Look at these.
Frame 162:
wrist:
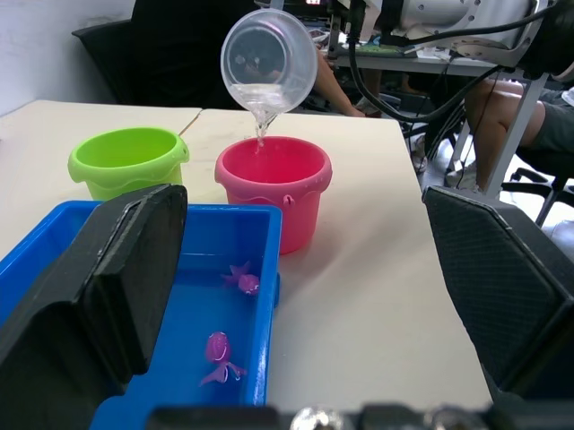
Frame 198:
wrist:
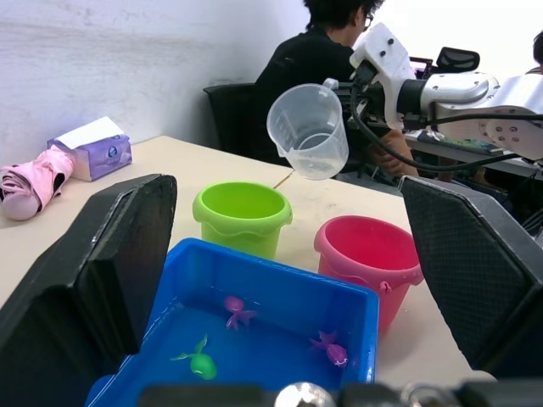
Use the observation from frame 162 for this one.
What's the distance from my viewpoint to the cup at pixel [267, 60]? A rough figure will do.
0.34 m
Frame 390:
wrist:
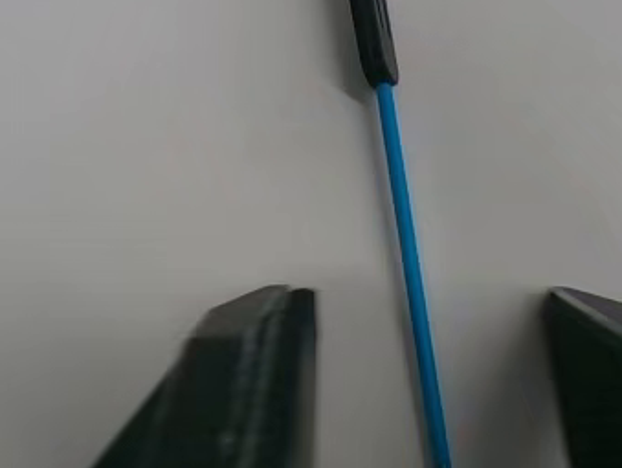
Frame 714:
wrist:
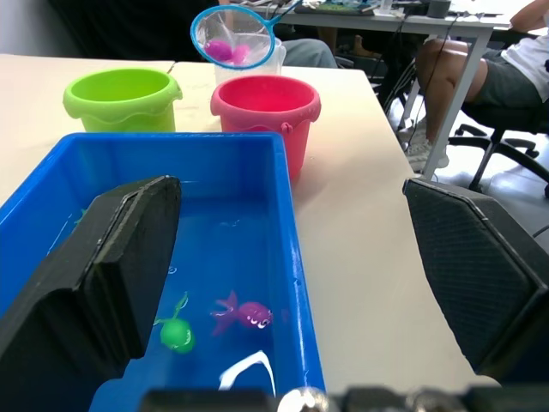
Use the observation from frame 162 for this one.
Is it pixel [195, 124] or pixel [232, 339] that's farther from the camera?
pixel [195, 124]
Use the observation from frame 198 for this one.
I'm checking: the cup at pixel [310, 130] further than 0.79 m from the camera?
no
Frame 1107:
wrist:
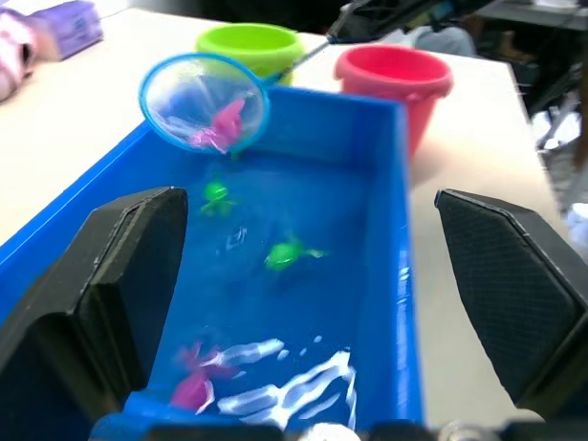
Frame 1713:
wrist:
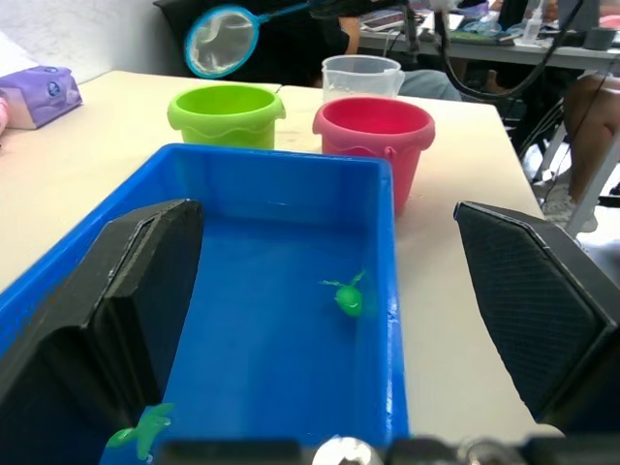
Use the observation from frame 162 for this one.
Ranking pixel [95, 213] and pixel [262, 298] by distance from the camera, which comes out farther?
pixel [262, 298]
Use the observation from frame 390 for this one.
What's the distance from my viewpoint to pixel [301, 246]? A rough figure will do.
0.10 m
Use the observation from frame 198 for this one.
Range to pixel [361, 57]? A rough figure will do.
0.35 m
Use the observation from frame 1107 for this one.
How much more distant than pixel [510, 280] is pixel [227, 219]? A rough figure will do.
0.21 m
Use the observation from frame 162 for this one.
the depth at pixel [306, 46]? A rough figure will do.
0.31 m
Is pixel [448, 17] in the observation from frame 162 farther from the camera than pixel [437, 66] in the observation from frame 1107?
no
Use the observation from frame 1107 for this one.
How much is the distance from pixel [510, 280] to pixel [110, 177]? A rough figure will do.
0.22 m
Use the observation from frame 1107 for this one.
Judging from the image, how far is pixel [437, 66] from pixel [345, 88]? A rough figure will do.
0.10 m
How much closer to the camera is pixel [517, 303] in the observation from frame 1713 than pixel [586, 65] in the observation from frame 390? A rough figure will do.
0.03 m
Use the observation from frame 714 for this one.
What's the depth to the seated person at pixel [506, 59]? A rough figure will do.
1.31 m
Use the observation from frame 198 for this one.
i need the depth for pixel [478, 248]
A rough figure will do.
0.07 m
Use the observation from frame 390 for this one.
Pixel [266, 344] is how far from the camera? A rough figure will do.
0.07 m
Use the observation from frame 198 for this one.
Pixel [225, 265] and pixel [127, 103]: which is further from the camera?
pixel [127, 103]
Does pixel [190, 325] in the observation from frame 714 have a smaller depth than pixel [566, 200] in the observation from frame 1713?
yes
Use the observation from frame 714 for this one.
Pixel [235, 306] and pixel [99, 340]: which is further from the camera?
pixel [235, 306]
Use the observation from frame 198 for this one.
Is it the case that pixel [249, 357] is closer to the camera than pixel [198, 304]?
yes
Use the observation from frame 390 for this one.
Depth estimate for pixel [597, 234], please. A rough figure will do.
0.10 m
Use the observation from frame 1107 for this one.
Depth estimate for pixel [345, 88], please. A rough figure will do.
0.34 m
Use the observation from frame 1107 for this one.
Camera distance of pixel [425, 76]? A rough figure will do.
0.38 m
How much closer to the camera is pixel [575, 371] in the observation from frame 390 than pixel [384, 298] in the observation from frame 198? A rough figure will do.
0.22 m
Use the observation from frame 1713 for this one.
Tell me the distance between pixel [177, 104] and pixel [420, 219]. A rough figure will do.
0.26 m
